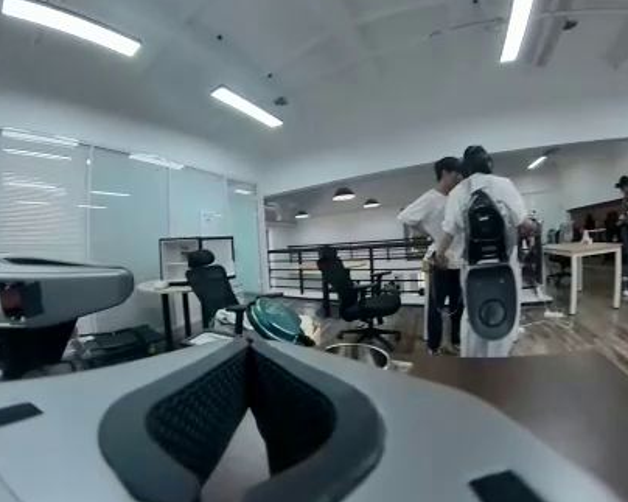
[request] Tell me the distance between the camera and pixel (348, 20).
1. 2.22 m
2. 1.31 m
[reply] 1.
[request] Distance from camera: which is greater, pixel (350, 83) or pixel (134, 302)?
1. pixel (134, 302)
2. pixel (350, 83)
[reply] 2.
[request] What's the depth to pixel (139, 347)?
1. 0.61 m
2. 1.97 m
3. 1.10 m
[reply] 2.
[request] is pixel (394, 319) more distant from the lens than pixel (92, 251)
1. No
2. Yes
[reply] 2.
[request] What is the distance between the camera and pixel (266, 31)?
1. 2.20 m
2. 1.22 m
3. 0.38 m
4. 0.68 m
[reply] 1.
[request] Quick check: how far is pixel (350, 83) from pixel (266, 31)?
1. 6.57 m
2. 1.72 m
3. 0.88 m
4. 3.36 m
[reply] 2.
